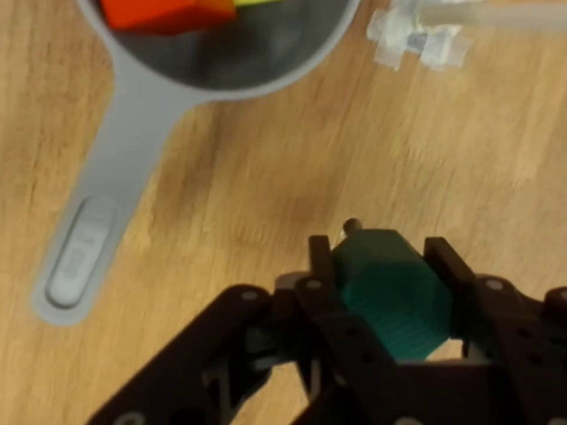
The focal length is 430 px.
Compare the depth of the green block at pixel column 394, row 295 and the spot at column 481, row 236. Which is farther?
The spot at column 481, row 236
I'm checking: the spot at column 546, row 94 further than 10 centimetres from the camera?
Yes
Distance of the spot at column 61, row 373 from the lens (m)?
Around 0.208 metres
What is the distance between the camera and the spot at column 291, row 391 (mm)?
Around 227 millimetres
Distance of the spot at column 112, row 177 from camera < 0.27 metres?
Yes
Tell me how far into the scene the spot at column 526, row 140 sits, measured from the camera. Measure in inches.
Around 8.3 inches
